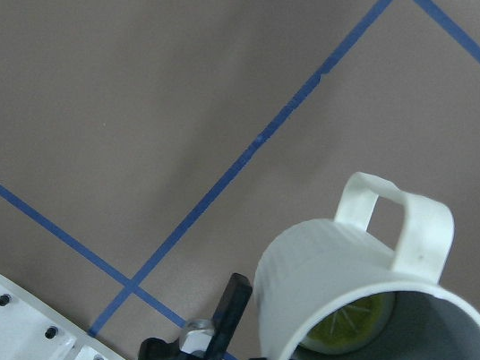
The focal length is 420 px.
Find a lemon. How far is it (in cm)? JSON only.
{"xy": [348, 328], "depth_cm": 22.5}
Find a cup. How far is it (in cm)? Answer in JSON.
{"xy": [325, 264], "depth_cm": 17.1}
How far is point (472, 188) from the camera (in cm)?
39.8
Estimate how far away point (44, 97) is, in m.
0.392
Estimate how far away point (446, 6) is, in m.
0.359
